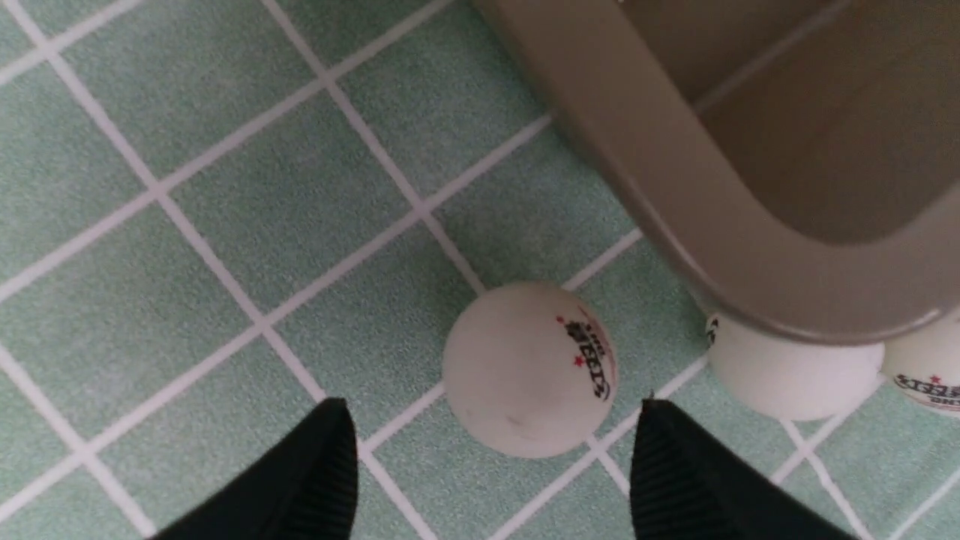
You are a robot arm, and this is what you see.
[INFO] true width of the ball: 38 millimeters.
